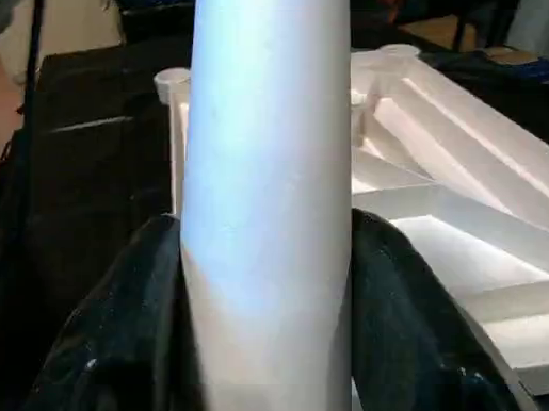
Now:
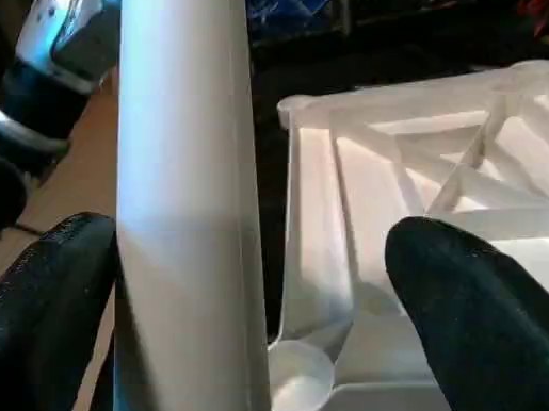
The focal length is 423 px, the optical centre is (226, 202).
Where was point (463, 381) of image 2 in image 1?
on the gripper
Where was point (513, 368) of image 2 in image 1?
on the gripper
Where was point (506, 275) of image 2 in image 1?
on the gripper
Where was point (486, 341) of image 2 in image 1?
on the gripper
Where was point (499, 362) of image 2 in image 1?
on the gripper
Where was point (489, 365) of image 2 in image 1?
on the gripper
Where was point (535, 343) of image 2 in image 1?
on the gripper
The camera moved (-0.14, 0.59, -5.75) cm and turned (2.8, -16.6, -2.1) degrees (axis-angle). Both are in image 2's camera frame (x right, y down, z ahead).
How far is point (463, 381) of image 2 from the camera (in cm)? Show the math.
In image 1: it moves with the camera, so can't triangulate
Depth ≈ 8.1 cm
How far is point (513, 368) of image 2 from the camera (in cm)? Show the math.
In image 1: it moves with the camera, so can't triangulate
Depth ≈ 7.0 cm
